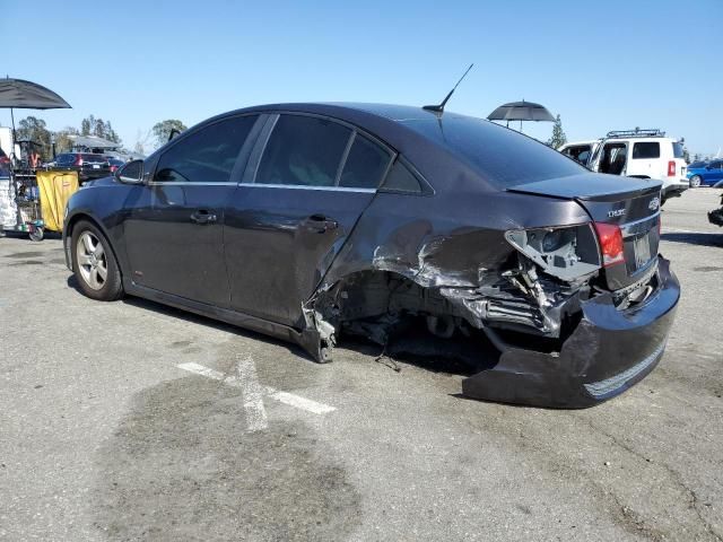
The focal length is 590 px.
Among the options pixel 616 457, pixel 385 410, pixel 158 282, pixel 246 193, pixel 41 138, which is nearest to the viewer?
pixel 616 457

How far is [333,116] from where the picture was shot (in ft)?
12.5

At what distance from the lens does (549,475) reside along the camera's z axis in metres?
2.63

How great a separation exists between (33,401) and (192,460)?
128 cm

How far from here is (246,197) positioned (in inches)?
158

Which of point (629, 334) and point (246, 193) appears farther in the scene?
point (246, 193)

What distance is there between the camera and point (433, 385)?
141 inches

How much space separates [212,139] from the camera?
444 cm

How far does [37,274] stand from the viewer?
6.97 metres

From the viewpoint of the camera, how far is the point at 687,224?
12812mm

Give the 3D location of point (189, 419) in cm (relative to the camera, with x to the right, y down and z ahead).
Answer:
(-93, 80, 318)

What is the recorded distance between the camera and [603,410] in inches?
128

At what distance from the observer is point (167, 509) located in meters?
2.40

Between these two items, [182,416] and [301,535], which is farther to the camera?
[182,416]

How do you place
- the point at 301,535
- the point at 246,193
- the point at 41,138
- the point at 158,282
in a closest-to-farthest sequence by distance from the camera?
the point at 301,535, the point at 246,193, the point at 158,282, the point at 41,138

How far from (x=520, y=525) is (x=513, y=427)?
807mm

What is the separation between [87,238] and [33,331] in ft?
3.52

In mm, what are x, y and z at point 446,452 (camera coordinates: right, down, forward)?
(409, 869, 2832)

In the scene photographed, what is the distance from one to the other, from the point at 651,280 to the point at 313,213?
6.85ft

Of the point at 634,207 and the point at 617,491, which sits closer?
the point at 617,491

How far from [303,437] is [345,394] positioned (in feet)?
1.80

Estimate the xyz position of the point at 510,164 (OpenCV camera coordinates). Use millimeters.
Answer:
(874, -628, 3475)

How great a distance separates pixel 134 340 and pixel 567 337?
3130 mm
